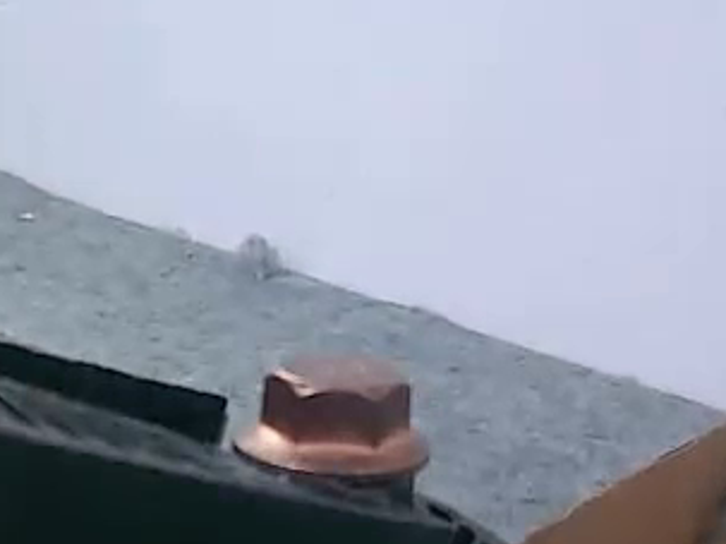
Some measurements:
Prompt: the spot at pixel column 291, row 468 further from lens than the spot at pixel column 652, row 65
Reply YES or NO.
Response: NO

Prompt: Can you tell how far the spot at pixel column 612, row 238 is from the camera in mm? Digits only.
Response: 482

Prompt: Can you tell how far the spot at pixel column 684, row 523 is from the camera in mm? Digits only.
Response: 329

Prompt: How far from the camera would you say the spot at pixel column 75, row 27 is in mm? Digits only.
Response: 646

